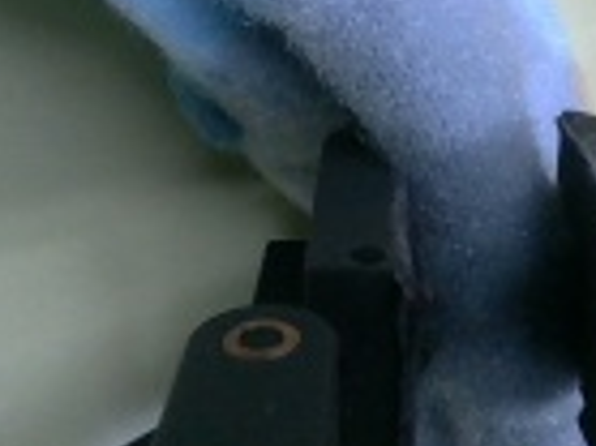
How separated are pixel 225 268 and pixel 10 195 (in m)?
0.031

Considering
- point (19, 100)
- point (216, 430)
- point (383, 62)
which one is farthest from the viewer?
point (19, 100)

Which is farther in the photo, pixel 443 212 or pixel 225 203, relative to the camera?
pixel 225 203

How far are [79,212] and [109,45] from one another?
0.023 metres

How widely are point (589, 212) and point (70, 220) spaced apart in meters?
0.072

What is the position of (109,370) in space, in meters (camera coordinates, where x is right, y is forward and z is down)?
(-0.025, 0.133, 0.020)

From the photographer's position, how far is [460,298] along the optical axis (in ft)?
0.288

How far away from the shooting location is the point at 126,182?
0.132 metres

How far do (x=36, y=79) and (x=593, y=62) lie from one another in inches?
3.92

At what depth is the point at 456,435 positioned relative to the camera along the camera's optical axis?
9.1cm

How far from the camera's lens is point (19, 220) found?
0.127 meters

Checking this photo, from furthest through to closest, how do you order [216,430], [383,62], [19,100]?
[19,100], [383,62], [216,430]

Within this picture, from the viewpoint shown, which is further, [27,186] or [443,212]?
[27,186]

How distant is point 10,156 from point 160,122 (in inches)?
0.80

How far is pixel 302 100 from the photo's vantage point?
92 millimetres

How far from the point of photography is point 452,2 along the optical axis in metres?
0.086

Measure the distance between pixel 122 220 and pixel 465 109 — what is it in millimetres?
62

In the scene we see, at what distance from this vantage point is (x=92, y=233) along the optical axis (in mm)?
131

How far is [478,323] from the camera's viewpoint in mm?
88

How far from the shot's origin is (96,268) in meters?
0.131

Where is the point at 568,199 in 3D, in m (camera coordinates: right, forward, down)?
(0.027, 0.091, -0.002)

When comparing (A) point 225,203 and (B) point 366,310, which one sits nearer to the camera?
(B) point 366,310

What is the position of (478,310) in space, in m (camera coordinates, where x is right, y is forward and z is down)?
(0.017, 0.088, 0.008)
